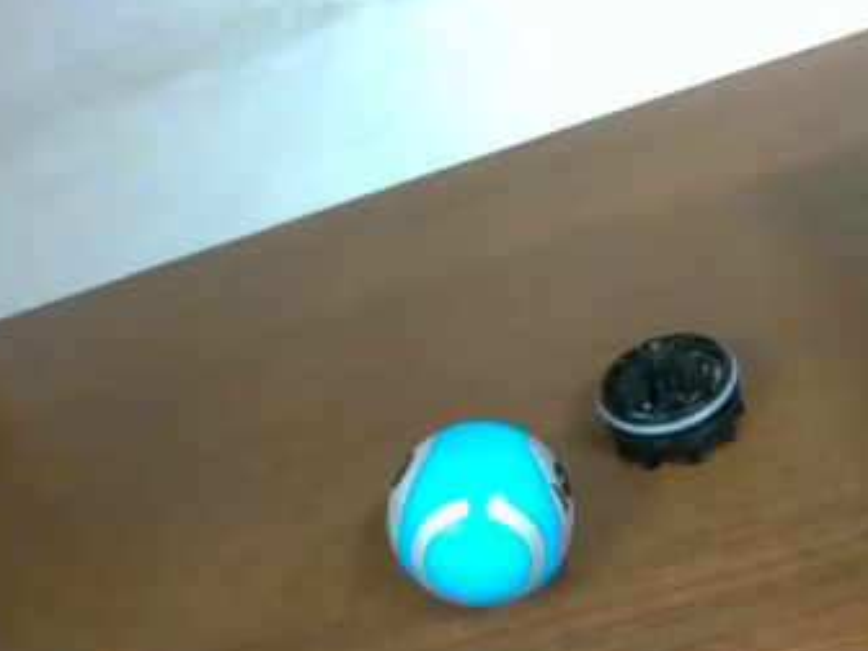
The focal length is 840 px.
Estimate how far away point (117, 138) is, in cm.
57.7
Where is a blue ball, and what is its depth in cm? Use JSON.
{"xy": [484, 492], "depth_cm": 25.1}
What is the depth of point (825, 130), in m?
0.456
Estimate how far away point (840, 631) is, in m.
0.237
